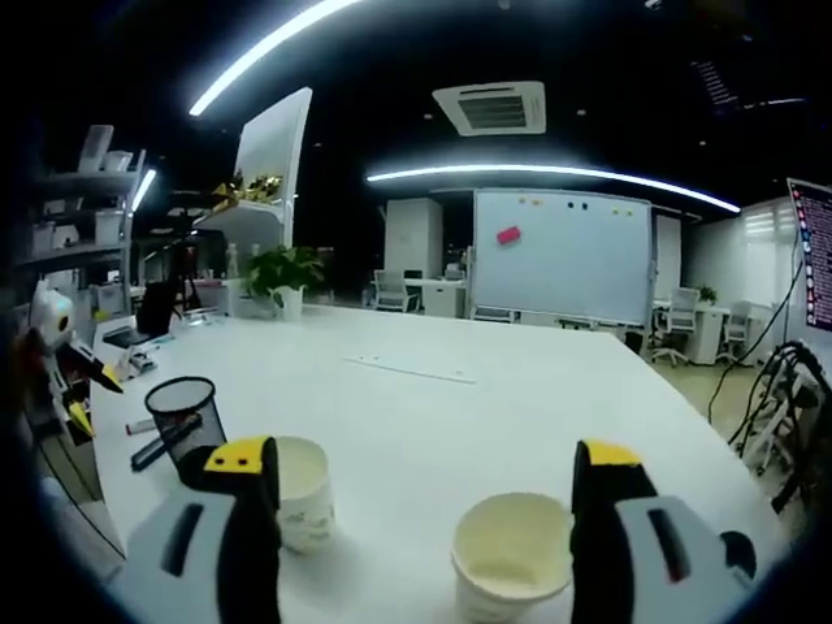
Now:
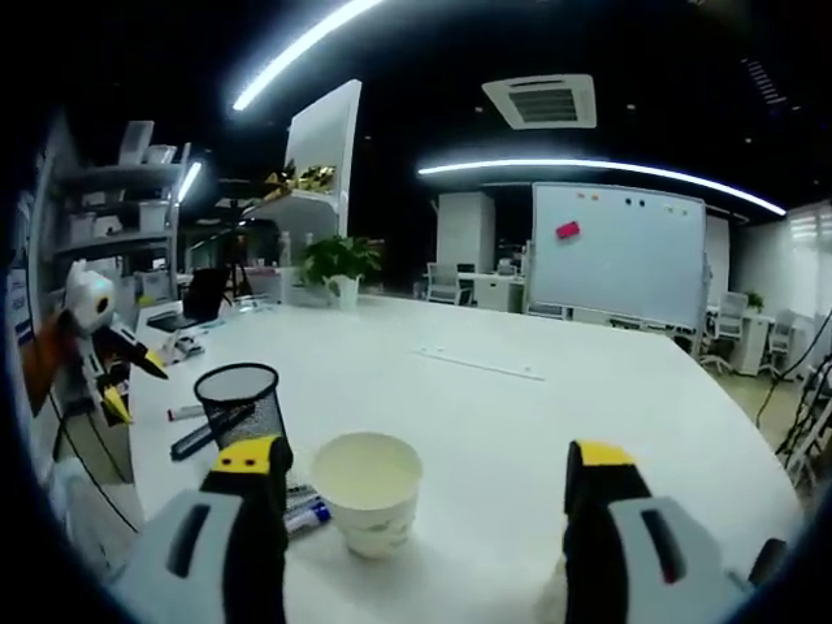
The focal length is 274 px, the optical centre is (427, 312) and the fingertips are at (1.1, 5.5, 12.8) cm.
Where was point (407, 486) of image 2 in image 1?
[314, 481]
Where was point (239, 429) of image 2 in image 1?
[191, 439]
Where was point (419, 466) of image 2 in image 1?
[324, 463]
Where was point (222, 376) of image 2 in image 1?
[168, 389]
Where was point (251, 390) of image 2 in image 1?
[192, 402]
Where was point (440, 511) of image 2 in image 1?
[366, 510]
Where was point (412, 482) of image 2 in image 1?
[319, 478]
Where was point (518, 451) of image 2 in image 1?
[445, 453]
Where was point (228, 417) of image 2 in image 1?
[178, 430]
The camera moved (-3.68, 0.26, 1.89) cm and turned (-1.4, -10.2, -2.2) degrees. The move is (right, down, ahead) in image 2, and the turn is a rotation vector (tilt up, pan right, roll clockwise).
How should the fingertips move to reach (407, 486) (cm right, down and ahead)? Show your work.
Match in image 1: (314, 481)
Lens distortion: too large to triangulate
Depth ≈ 13.3 cm
Right of the camera ≈ -1.1 cm
Down from the camera ≈ 10.0 cm
Offset = (right, down, depth) − fingertips = (-1.1, 10.0, 13.3) − (1.1, 5.5, 12.8) = (-2.2, 4.5, 0.5) cm
Would the fingertips close on that exact spot? no
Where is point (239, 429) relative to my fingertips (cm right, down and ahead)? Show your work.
Match in image 1: (191, 439)
Lens distortion: too large to triangulate
Depth ≈ 17.5 cm
Right of the camera ≈ -15.8 cm
Down from the camera ≈ 9.9 cm
Offset = (right, down, depth) − fingertips = (-15.8, 9.9, 17.5) − (1.1, 5.5, 12.8) = (-16.9, 4.4, 4.7) cm
Would the fingertips close on that exact spot? no
